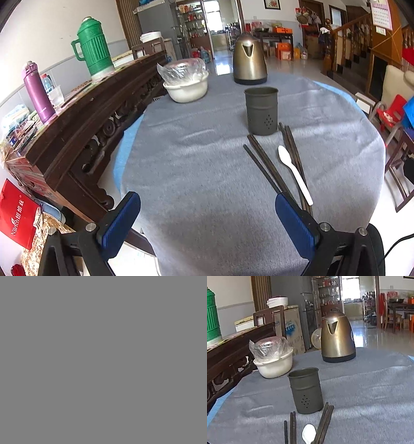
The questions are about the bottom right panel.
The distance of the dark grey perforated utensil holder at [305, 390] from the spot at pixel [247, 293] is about 255.8 centimeters.
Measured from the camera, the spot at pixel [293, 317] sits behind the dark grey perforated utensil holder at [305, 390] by 219.1 centimeters.
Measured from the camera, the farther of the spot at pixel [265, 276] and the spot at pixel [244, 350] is the spot at pixel [265, 276].
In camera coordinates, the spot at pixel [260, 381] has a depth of 70.8 centimeters.
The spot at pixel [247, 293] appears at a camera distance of 244.3 centimeters.
